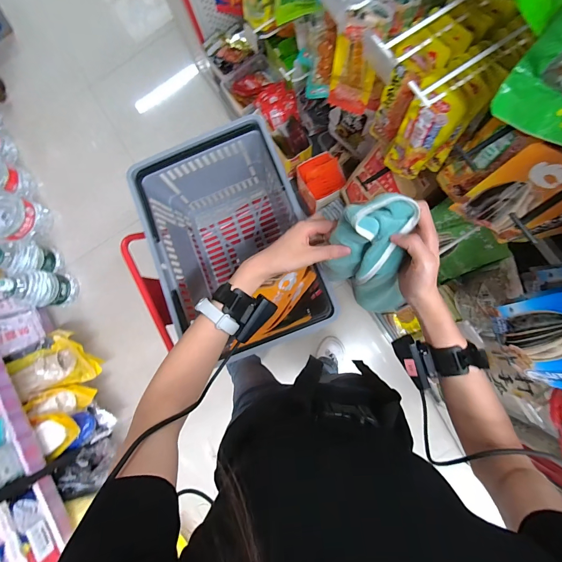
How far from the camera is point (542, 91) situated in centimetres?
31.7

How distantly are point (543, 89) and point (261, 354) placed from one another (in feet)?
4.12

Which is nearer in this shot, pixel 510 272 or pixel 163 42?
pixel 510 272

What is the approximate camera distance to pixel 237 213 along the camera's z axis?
0.80 meters

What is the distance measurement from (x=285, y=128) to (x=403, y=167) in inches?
25.34

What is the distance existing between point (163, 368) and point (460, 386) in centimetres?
35.1

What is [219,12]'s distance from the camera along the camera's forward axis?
3.834 feet

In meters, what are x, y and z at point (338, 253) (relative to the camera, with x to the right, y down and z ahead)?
(0.073, -0.035, 0.401)

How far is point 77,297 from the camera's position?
153.9cm

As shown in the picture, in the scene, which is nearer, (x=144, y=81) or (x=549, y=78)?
(x=549, y=78)

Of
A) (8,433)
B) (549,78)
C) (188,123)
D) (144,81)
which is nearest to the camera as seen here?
(549,78)

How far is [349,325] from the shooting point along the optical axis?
1.55 metres

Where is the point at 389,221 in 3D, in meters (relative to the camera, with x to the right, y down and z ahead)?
(0.124, -0.068, 0.360)

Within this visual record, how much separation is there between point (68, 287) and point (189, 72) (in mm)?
1528

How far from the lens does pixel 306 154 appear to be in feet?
3.57

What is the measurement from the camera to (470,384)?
373 millimetres

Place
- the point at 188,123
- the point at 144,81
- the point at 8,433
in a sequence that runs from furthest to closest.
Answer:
1. the point at 144,81
2. the point at 188,123
3. the point at 8,433

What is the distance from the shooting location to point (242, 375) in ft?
2.83

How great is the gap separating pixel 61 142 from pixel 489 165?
2.25 meters

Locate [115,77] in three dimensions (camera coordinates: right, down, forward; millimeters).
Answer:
(-1050, -1290, 1968)

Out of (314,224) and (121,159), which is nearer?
(314,224)

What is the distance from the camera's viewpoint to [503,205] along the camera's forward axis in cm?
49.6

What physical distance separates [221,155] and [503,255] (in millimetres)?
650
